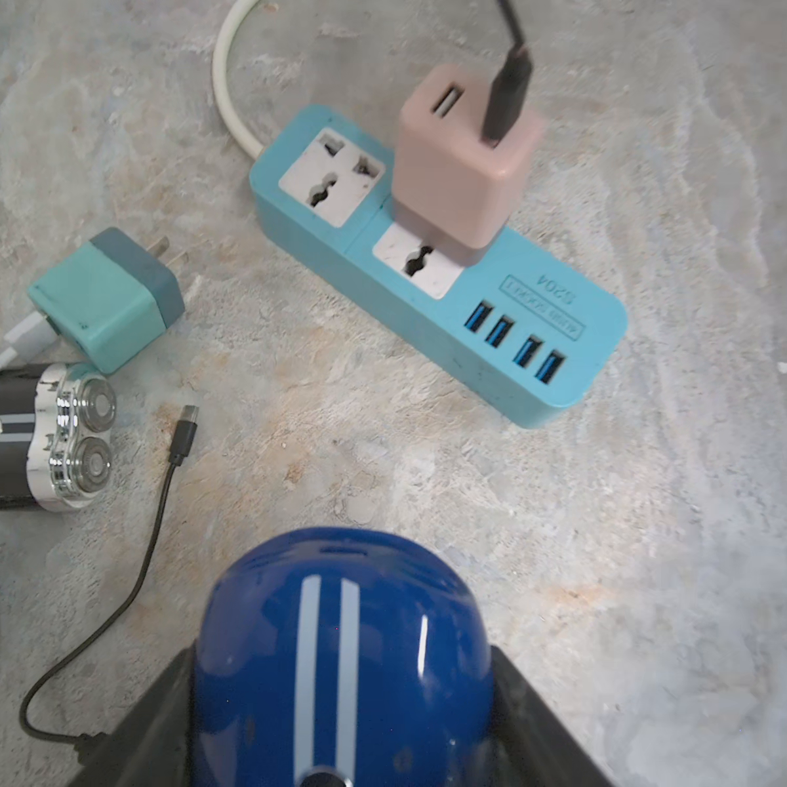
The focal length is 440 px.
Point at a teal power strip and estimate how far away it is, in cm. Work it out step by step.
Location: (513, 321)
Opposite edges: (263, 153), (592, 378)
Apparent size = √((592 − 263)² + (378 − 153)²) = 399 px
Physical size ≈ 15.6 cm
Distance = focal length × physical size / apparent size = 440 × 15.6 / 399 = 17.2 cm
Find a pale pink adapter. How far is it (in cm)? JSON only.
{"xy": [460, 178], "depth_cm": 14.4}
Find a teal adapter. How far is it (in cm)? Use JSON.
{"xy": [110, 299], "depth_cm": 17.4}
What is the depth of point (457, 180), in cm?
14.5
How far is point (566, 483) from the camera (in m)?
0.179
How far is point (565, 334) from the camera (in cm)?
16.4
